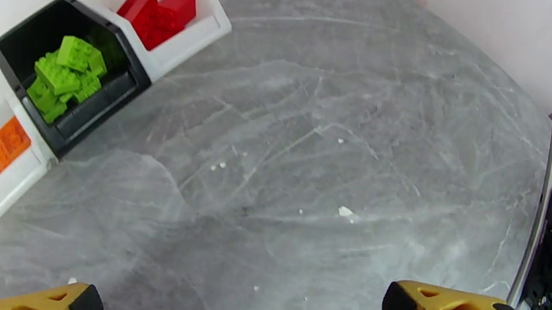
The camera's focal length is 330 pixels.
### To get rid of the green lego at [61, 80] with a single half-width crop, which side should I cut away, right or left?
left

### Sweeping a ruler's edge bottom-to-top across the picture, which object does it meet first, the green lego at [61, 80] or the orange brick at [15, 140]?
the orange brick

